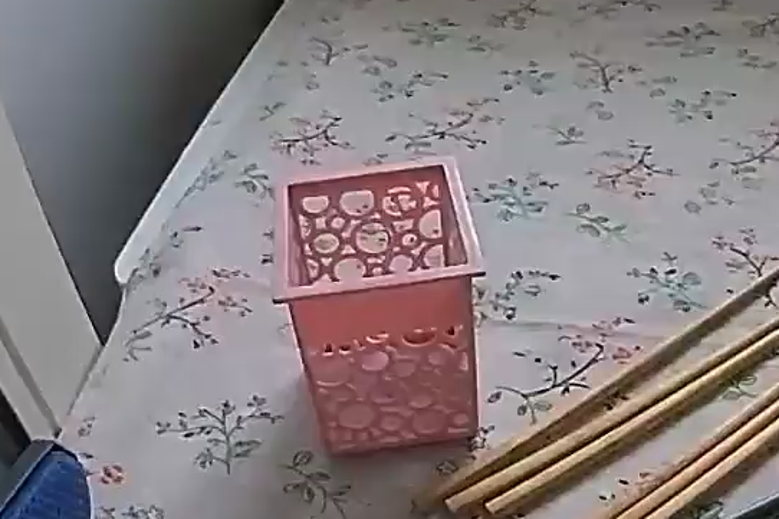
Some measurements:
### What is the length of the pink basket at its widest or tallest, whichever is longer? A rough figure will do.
120 mm.

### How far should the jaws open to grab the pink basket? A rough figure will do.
67 mm.

